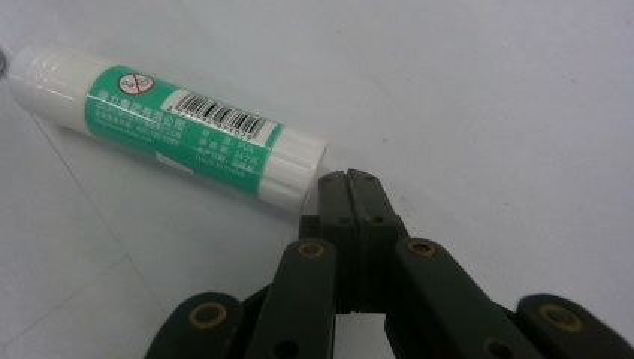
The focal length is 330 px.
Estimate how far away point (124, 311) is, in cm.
10.7
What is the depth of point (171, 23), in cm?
12.9
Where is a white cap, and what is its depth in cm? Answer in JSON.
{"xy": [54, 71], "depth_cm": 9.7}
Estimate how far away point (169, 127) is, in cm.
9.5
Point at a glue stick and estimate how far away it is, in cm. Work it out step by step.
Position in the image: (102, 99)
Endpoints: (149, 154), (175, 86)
Size in the image = √((175 − 149)² + (154 − 86)²) = 73 px
Physical size ≈ 2.3 cm
Depth = focal length × physical size ÷ size in the image = 330 × 2.3 ÷ 73 = 10.4 cm
